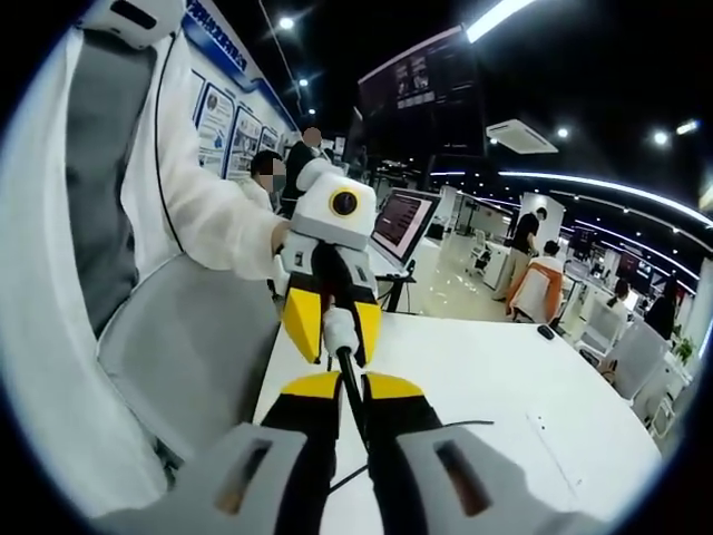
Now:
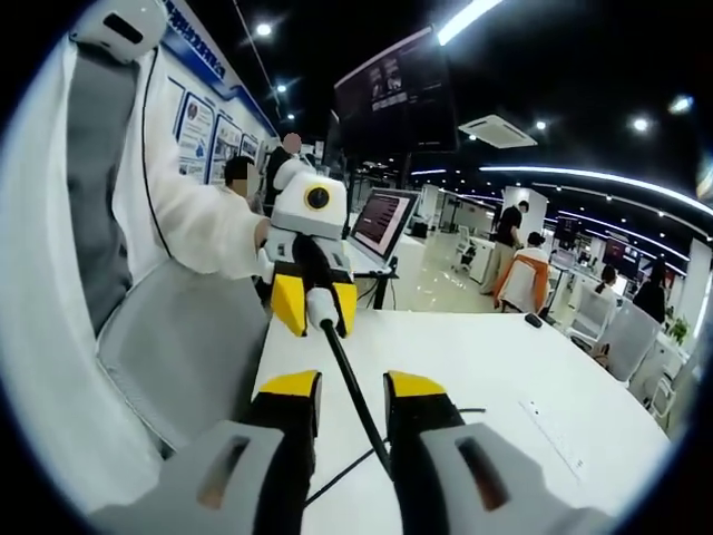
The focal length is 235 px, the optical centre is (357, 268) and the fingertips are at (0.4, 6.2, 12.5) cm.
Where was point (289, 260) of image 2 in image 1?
[306, 271]
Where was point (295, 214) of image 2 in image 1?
[318, 219]
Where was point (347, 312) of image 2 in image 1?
[368, 337]
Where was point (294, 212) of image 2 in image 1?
[317, 217]
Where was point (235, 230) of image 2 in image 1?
[251, 231]
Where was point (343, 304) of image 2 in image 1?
[365, 328]
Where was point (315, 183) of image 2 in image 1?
[342, 186]
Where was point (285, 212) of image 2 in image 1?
[307, 216]
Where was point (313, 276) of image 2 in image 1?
[332, 292]
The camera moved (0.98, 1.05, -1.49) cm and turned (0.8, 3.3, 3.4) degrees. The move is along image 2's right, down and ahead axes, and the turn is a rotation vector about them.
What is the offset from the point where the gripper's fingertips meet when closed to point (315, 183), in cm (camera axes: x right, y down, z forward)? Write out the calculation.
Same point in image 1: (342, 186)
Lens distortion: small
With the camera's turn undone = (342, 186) rotated by (-0.8, -3.3, -3.4) degrees = (324, 191)
Disparity in x = 324 - 315 = 9 px, too small to triangulate
Estimated depth ≈ 22.7 cm
Right of the camera ≈ -4.2 cm
Down from the camera ≈ -8.7 cm
Offset = (right, down, depth) - fingertips = (-4.2, -8.7, 22.7) - (0.4, 6.2, 12.5) = (-4.6, -14.9, 10.2) cm
Between the fingers? no
